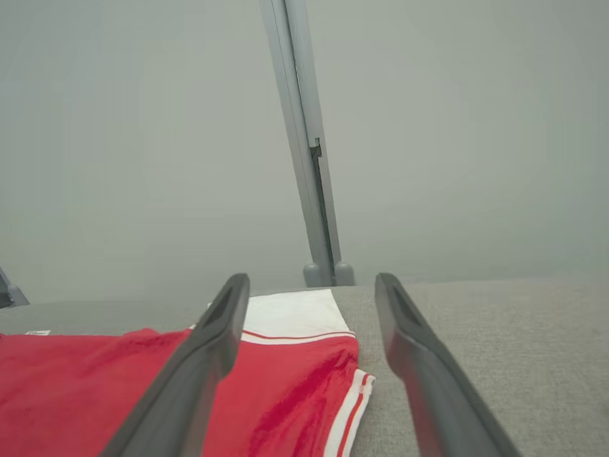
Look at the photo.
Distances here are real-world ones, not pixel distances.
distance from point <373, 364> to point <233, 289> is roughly 183 mm
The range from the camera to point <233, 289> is 95 mm.
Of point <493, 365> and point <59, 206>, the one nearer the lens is point <493, 365>.
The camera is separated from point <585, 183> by 534 mm.
